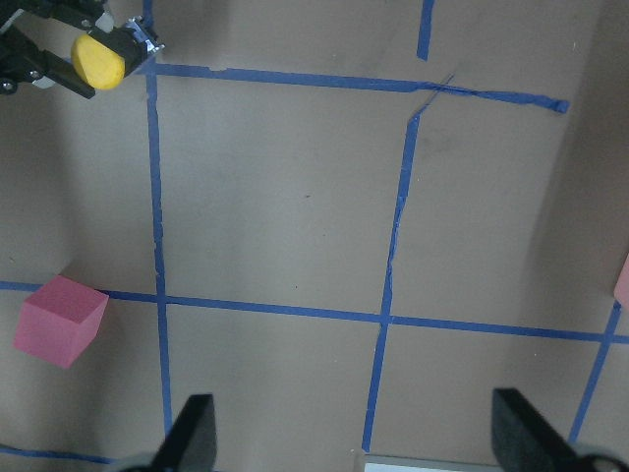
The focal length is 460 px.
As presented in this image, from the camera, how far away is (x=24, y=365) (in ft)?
1.77

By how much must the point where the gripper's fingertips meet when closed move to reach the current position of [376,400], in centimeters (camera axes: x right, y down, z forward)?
(5.8, 13.0, 36.4)

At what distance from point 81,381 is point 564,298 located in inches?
21.67

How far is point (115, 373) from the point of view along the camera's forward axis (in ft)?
1.75

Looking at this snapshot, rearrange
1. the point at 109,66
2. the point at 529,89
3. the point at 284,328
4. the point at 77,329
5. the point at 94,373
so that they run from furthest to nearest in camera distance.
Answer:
the point at 94,373, the point at 284,328, the point at 77,329, the point at 529,89, the point at 109,66

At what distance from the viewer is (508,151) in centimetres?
42.1

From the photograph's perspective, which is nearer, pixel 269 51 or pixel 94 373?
pixel 269 51

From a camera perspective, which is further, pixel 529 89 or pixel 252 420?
pixel 252 420

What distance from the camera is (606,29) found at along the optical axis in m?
0.38

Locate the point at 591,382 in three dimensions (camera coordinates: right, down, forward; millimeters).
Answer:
(302, 159, 499)

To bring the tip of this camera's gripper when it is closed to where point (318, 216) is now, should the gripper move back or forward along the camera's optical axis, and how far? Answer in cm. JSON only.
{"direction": "forward", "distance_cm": 29.3}

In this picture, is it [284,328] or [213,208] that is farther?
[284,328]

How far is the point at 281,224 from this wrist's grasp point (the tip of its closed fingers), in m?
0.31

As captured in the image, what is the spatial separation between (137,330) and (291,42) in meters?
0.35

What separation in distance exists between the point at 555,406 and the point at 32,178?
0.61 meters

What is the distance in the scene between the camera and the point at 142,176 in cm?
45.1

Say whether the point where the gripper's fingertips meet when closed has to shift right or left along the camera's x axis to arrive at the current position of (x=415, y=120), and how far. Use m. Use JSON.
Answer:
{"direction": "right", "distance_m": 0.079}

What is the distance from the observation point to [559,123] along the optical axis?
409mm

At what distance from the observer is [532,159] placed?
16.61 inches

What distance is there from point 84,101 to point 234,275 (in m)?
0.22

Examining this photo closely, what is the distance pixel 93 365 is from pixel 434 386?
1.293 feet

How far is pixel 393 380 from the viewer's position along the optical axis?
1.683 ft

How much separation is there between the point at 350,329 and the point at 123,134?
30.4 centimetres

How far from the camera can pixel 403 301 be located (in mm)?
479

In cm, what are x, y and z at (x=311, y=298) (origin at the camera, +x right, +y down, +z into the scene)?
(-0.5, 6.5, 48.5)

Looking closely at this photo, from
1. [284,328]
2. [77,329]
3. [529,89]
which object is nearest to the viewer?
[529,89]

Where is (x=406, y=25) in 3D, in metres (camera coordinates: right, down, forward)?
(0.078, -0.182, 0.390)
